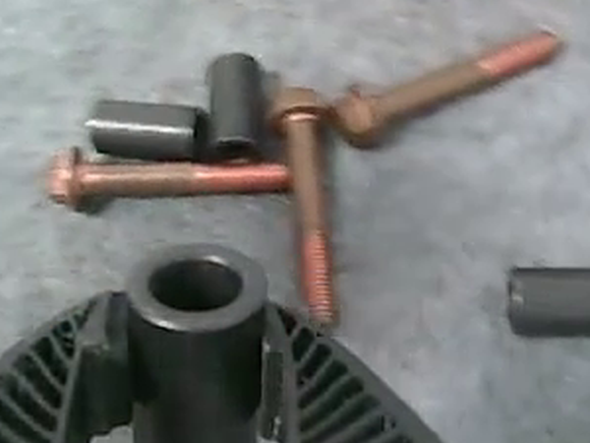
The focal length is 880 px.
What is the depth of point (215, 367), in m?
0.115
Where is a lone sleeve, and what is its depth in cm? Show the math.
Pixel: (577, 300)
Endpoints: (584, 268), (584, 335)
Size in pixels = 335 - 268 = 67 px
Real size ~ 1.7 cm
Distance = focal length * real size / size in pixels = 880 * 1.7 / 67 = 22.3 cm
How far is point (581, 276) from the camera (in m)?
0.230
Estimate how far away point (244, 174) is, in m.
0.271
